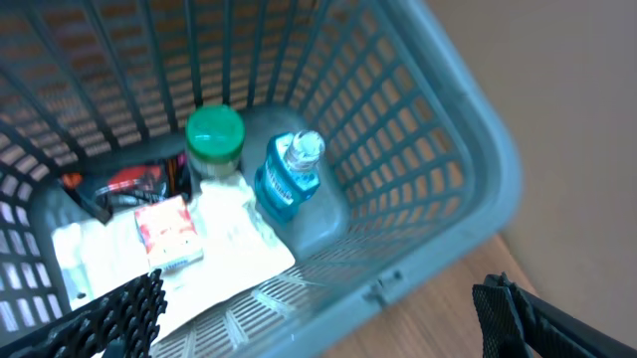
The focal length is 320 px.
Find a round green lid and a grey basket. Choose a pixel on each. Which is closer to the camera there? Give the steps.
Round green lid: pixel (215, 129), depth ≈ 36.7 cm
Grey basket: pixel (113, 65), depth ≈ 28.8 cm
Depths: 28.8 < 36.7
Closer: grey basket
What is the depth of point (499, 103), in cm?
49.5
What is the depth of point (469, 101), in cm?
26.2
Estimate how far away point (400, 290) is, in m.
0.197
